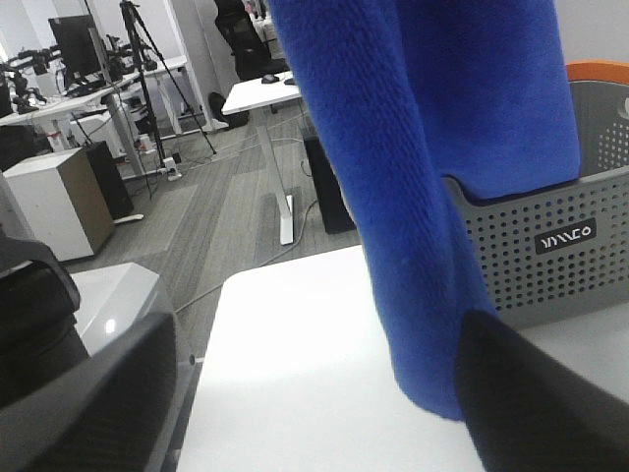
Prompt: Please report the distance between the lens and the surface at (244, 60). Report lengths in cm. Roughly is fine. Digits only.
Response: 365

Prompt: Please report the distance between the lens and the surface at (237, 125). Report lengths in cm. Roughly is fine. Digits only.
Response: 440

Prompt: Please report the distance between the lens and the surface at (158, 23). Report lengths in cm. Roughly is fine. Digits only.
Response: 408

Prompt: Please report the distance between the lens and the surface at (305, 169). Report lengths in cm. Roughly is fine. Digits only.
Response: 292

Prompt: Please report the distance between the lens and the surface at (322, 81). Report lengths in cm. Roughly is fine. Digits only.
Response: 11

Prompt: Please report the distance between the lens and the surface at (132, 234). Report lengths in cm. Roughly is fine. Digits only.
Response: 274

